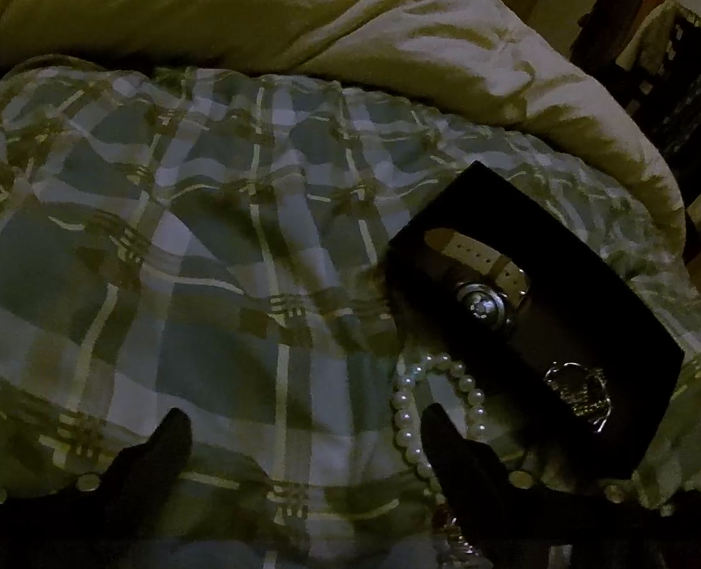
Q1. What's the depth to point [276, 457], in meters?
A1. ~0.134 m

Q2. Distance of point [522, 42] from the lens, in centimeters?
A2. ~45.3 cm

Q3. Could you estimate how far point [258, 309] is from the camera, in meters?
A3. ~0.167 m

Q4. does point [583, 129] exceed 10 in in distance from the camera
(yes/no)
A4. Yes

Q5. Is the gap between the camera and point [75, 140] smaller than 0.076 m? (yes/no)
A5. No

